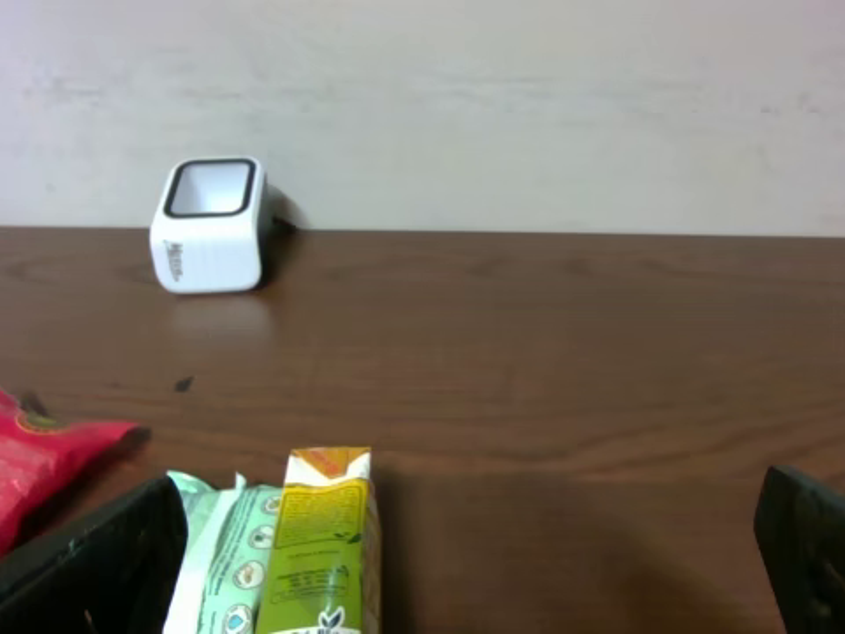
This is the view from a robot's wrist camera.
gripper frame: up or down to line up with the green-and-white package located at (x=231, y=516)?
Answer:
Down
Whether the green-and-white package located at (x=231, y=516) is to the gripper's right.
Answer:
Nope
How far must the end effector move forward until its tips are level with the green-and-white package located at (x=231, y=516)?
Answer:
5 in
